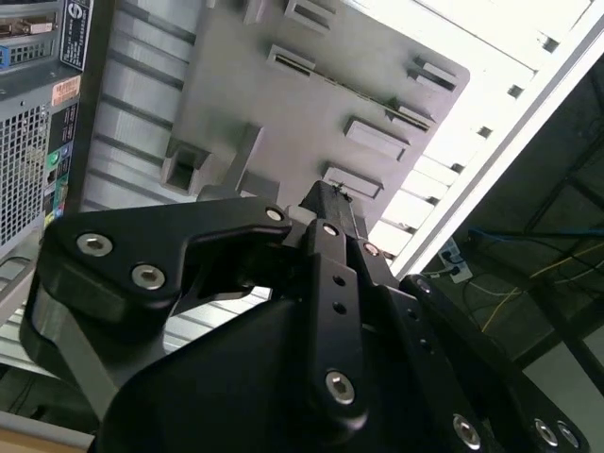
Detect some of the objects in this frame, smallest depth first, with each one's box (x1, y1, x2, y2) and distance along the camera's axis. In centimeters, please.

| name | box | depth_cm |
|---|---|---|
| gray plastic panel | [175, 0, 469, 227] | 31.3 |
| white power socket | [438, 238, 473, 283] | 142.8 |

